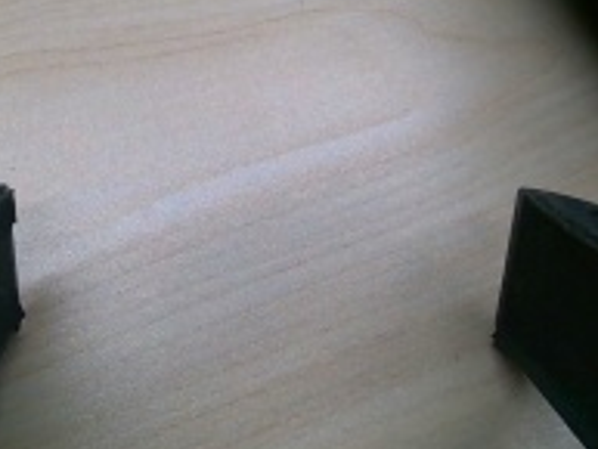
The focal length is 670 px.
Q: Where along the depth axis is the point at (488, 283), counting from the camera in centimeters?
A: around 11.6 cm
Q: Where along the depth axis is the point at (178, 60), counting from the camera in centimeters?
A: around 12.8 cm
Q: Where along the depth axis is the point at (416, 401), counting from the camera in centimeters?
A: around 10.5 cm
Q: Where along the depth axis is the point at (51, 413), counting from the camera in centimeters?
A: around 9.7 cm
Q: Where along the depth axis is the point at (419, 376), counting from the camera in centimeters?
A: around 10.7 cm
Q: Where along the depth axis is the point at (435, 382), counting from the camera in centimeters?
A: around 10.7 cm
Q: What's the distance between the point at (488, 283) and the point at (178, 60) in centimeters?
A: around 6.9 cm
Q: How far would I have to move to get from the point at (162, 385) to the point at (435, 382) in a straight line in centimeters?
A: around 4.1 cm
